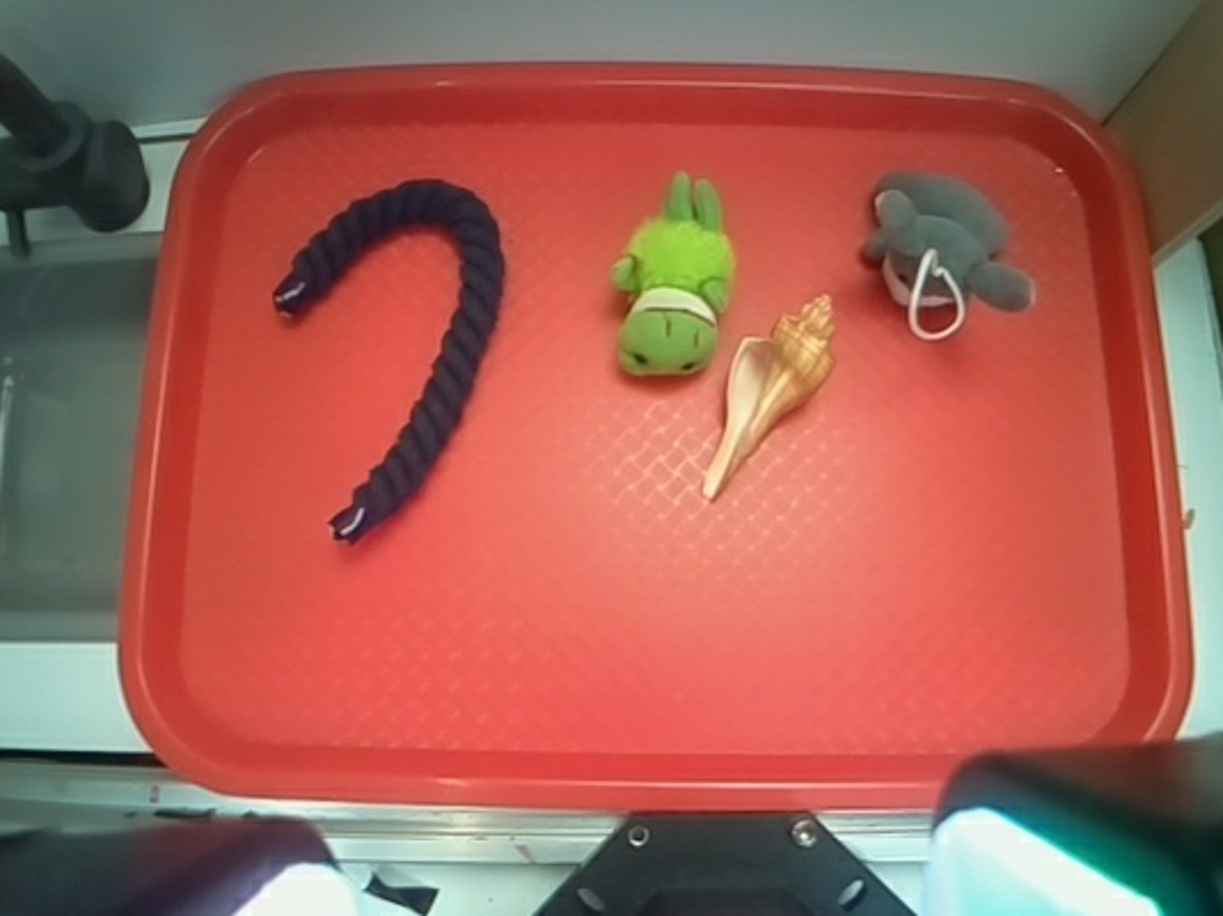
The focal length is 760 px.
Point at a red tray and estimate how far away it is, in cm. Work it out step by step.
Location: (646, 653)
Edge pixels: (138, 437), (1169, 437)
Size in pixels = 1169 - 138 = 1031 px
Real size ≈ 42.2 cm
Distance from the camera = focal length · real size / size in pixels = 760 · 42.2 / 1031 = 31.1 cm
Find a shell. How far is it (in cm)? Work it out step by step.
Location: (775, 397)
Edge pixels: (730, 363), (784, 413)
Size in pixels = √((784 - 730)² + (413 - 363)²) = 74 px
Real size ≈ 2.9 cm
Distance from the camera = focal length · real size / size in pixels = 760 · 2.9 / 74 = 29.8 cm
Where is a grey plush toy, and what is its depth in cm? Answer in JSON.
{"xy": [944, 250], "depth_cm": 29.0}
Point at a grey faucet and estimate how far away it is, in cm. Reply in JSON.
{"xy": [53, 147], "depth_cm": 28.9}
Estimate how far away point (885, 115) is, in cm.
33.3
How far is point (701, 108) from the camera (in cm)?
33.0
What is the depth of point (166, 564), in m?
0.295
